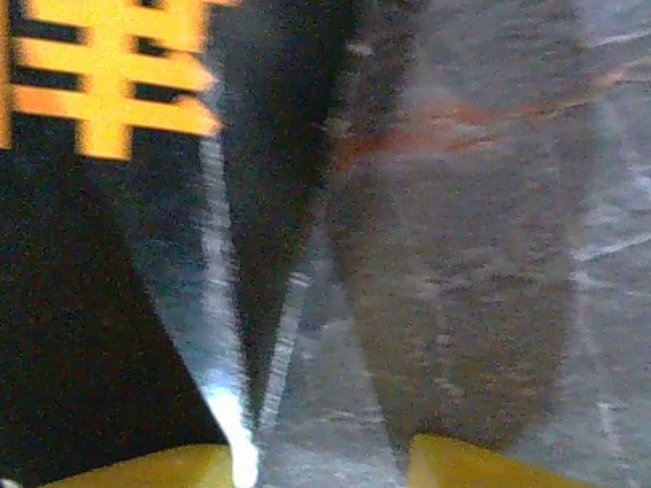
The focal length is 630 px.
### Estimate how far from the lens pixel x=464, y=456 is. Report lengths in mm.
83 millimetres

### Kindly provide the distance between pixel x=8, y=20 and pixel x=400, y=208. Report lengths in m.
0.054 metres

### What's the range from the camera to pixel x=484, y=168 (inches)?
2.9 inches

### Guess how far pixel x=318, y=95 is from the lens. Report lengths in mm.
76 millimetres

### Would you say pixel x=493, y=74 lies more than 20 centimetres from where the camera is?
no

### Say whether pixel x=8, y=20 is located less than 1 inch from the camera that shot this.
no

